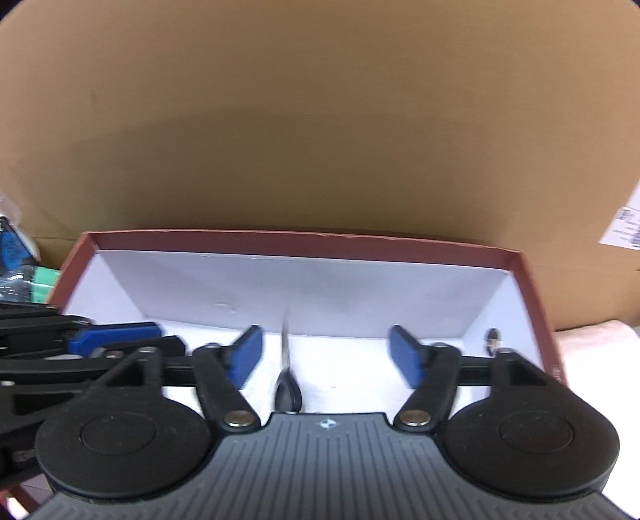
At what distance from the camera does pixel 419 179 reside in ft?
0.584

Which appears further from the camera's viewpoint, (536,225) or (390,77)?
(536,225)

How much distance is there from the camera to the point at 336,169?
0.177 metres

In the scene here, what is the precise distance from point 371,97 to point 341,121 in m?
0.022

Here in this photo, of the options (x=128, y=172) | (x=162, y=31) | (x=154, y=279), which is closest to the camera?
(x=162, y=31)

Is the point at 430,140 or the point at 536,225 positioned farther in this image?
the point at 536,225

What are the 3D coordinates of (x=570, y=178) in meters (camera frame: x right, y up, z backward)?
(0.179, 0.060, -0.160)

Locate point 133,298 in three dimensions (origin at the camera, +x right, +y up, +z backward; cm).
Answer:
(-18.8, -3.8, -24.3)

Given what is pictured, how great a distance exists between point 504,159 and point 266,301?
203mm

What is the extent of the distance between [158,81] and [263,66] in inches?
2.65

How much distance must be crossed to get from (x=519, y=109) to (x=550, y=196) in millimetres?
79

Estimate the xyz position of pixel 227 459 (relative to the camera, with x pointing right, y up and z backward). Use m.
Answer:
(-0.018, -0.036, -0.043)

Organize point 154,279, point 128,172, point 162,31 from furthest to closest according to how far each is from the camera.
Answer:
point 154,279 > point 128,172 > point 162,31

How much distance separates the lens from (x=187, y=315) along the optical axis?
0.800 ft

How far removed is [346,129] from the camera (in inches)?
6.21

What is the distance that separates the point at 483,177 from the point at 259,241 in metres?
0.155

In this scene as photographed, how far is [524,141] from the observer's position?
0.487 feet

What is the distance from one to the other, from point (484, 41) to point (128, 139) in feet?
0.749

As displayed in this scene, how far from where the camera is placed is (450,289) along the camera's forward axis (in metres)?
0.217

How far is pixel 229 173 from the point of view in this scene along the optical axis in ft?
0.596

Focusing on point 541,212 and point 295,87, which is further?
point 541,212

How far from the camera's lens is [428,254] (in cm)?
19.4

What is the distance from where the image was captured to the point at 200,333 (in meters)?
0.247
